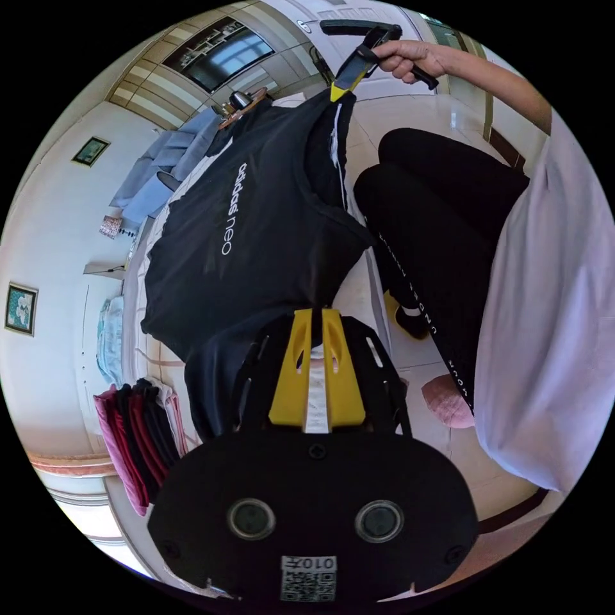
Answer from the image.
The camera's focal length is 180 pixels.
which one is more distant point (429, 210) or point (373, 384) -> point (429, 210)
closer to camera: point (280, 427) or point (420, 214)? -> point (280, 427)
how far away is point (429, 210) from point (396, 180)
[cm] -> 8.6
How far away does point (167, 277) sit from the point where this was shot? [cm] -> 41.8
